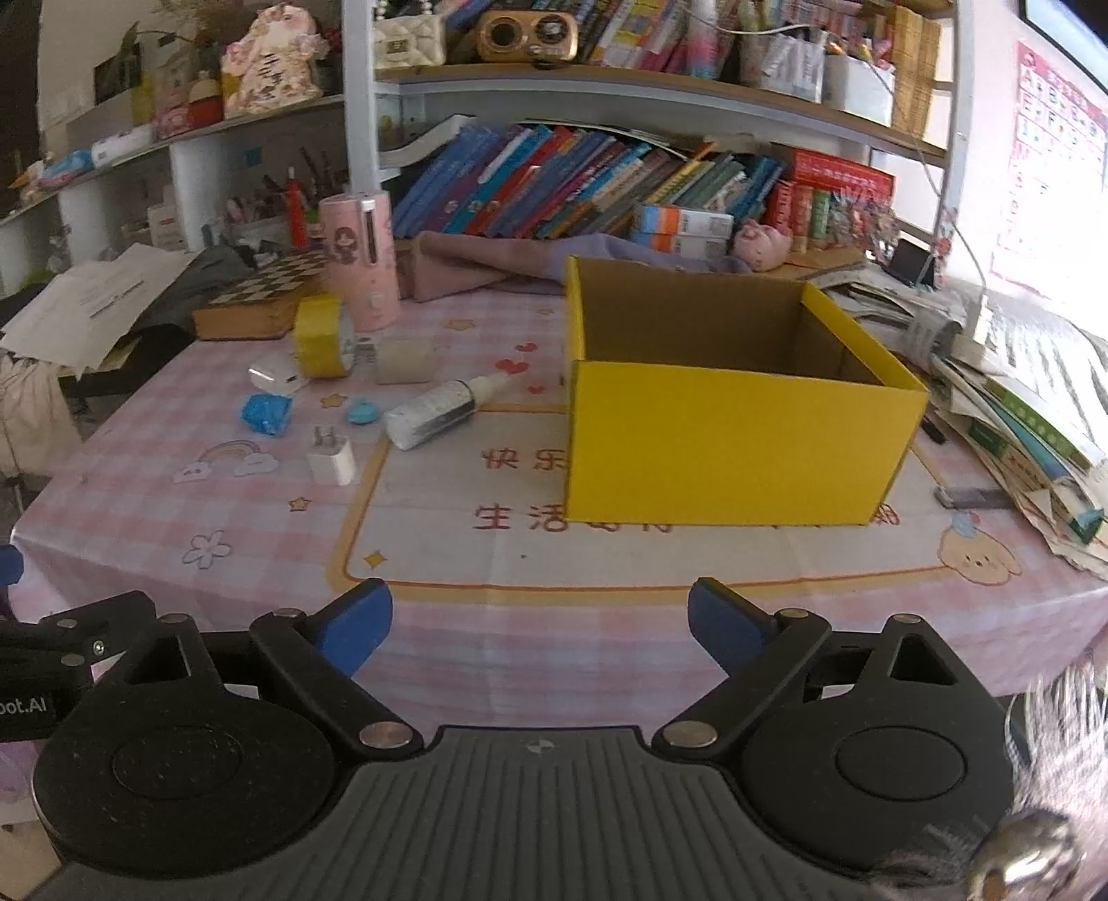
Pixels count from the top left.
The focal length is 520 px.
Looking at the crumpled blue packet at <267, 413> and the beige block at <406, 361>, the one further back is the beige block.
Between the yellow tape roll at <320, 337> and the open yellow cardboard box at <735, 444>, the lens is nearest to the open yellow cardboard box.
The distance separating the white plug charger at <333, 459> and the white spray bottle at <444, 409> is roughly 97 mm.
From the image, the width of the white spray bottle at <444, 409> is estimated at 35 mm.
